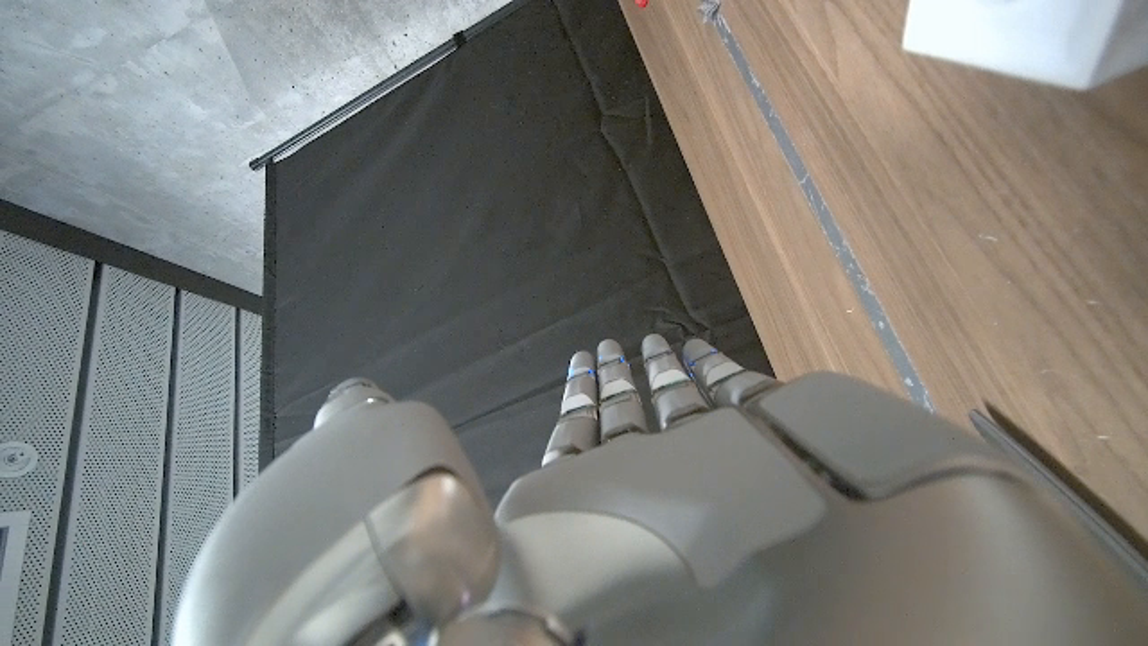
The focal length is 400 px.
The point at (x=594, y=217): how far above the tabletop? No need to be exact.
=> 6 inches
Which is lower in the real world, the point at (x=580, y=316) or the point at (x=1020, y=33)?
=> the point at (x=1020, y=33)
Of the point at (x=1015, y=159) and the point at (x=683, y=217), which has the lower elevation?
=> the point at (x=1015, y=159)
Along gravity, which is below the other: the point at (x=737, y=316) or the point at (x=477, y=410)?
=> the point at (x=737, y=316)
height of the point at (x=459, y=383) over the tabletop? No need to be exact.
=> 18 inches
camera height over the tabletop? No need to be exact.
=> 6 inches
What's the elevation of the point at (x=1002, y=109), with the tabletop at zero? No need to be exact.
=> 0 inches
